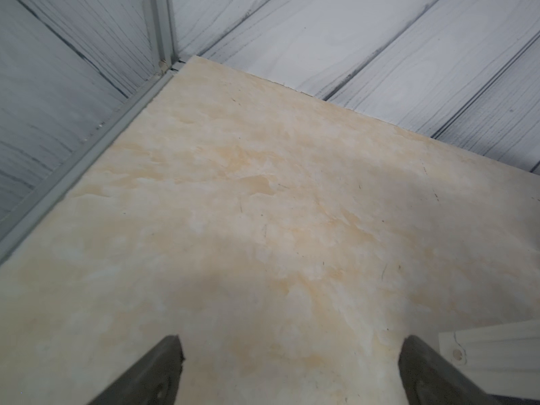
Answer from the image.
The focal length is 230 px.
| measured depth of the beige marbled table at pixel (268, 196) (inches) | 9.6 |
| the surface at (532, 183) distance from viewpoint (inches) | 15.8 |
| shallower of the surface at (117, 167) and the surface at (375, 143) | surface at (117, 167) |
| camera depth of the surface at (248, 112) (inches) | 12.7 |
